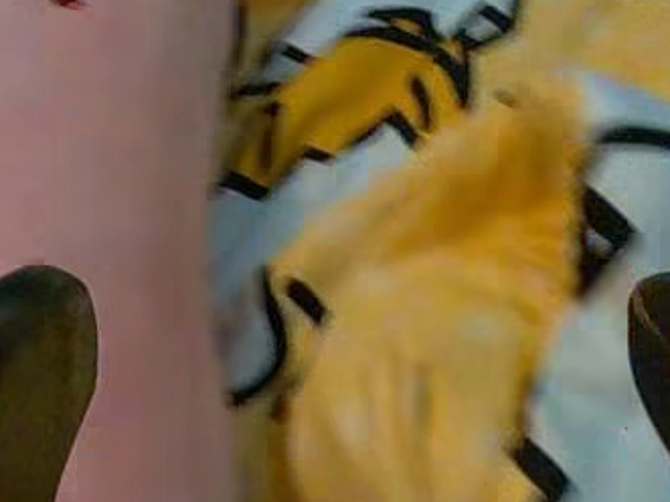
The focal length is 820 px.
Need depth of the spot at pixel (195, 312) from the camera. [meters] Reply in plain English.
The depth is 0.219 meters.

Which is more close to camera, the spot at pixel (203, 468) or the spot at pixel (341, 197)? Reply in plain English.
Should be the spot at pixel (203, 468).

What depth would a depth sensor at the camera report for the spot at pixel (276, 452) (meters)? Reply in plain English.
Maybe 0.235 meters.

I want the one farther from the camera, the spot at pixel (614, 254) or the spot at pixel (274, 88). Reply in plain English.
Looks like the spot at pixel (274, 88).

